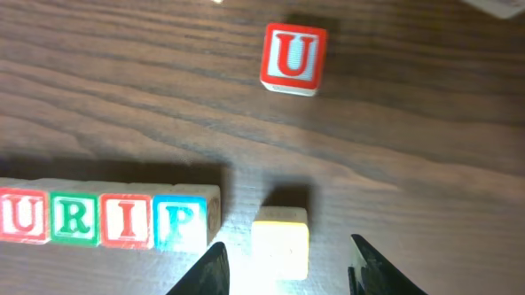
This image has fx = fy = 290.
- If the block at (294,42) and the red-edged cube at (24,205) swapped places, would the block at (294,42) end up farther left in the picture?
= yes
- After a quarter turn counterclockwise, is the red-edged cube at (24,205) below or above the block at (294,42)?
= below
